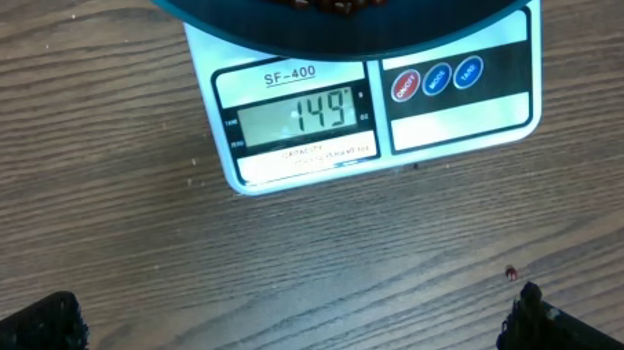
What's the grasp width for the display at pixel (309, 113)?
0.6 inches
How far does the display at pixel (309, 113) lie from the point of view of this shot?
8.1 inches
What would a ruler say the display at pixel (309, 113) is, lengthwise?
2.1 inches
